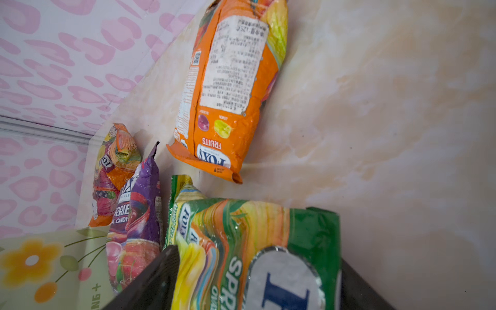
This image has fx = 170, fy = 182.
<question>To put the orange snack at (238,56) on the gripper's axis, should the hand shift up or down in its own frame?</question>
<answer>Up.</answer>
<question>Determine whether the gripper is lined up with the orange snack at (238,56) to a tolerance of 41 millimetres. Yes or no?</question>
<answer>No.</answer>
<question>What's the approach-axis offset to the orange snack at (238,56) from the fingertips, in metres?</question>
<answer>~0.071 metres.</answer>
